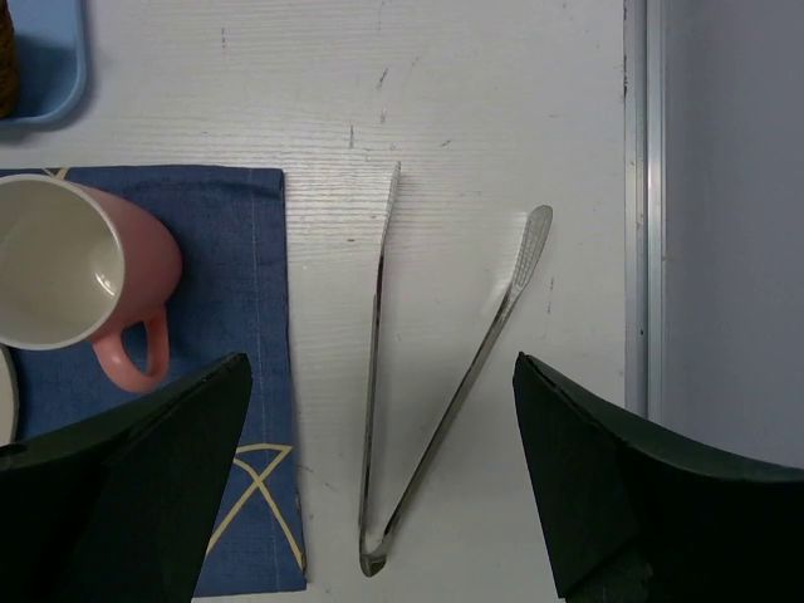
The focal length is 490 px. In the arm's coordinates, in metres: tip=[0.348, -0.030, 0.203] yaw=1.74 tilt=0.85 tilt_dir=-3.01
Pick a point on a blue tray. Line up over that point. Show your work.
Blue tray: at (48, 25)
Going straight down, the gripper lands at: (382, 322)
Offset right in the image: about -0.214 m
Offset up in the image: about 0.189 m
Image right, in the arm's axes = (cos(yaw), sin(yaw)) = (cos(1.74), sin(1.74)) = (-0.168, 0.986)
Image up, in the arm's axes = (-sin(yaw), cos(yaw)) = (-0.986, -0.168)
Move = offset right * image right + offset up * image up = -0.214 * (-0.168, 0.986) + 0.189 * (-0.986, -0.168) = (-0.150, -0.243) m
Goal = tip + move = (0.348, -0.030) + (-0.150, -0.243) = (0.198, -0.273) m
Distance to move = sqrt((-0.150)^2 + (-0.243)^2) = 0.286 m
Lined up before moving (within 0.02 m)? 0.286 >= 0.02, so no
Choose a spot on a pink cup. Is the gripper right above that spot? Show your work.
Pink cup: at (91, 266)
Going straight down, the gripper lands at: (382, 322)
Offset right in the image: about -0.179 m
Offset up in the image: about 0.035 m
Image right, in the arm's axes = (cos(yaw), sin(yaw)) = (cos(1.74), sin(1.74)) = (-0.168, 0.986)
Image up, in the arm's axes = (-sin(yaw), cos(yaw)) = (-0.986, -0.168)
Move = offset right * image right + offset up * image up = -0.179 * (-0.168, 0.986) + 0.035 * (-0.986, -0.168) = (-0.004, -0.182) m
Goal = tip + move = (0.348, -0.030) + (-0.004, -0.182) = (0.344, -0.212) m
Distance to move = sqrt((-0.004)^2 + (-0.182)^2) = 0.182 m
Lined up (within 0.02 m)? 0.182 >= 0.02, so no
